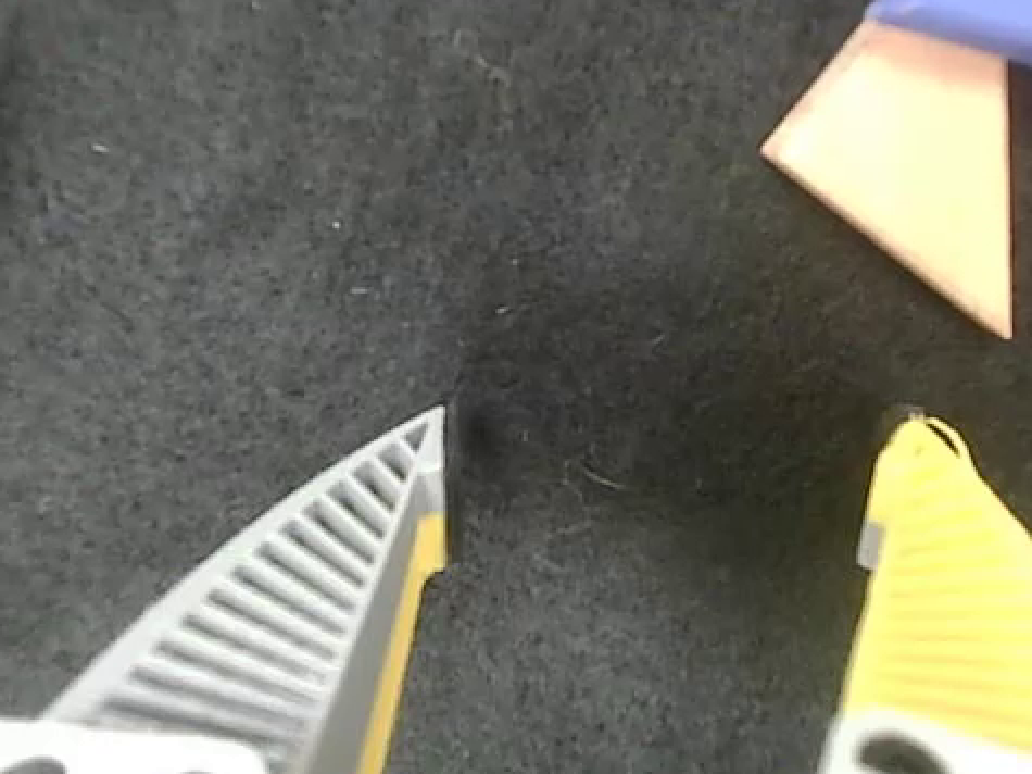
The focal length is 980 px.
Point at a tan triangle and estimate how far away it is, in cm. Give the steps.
Location: (920, 181)
Opposite edges: (882, 246), (1005, 88)
Span in pixels = sqrt((1005 - 882)**2 + (246 - 88)**2) = 200 px
True span ~ 2.2 cm
Depth = focal length * true span / span in pixels = 980 * 2.2 / 200 = 10.8 cm
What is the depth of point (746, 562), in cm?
13.4
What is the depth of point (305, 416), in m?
0.130
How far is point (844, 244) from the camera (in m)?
0.121
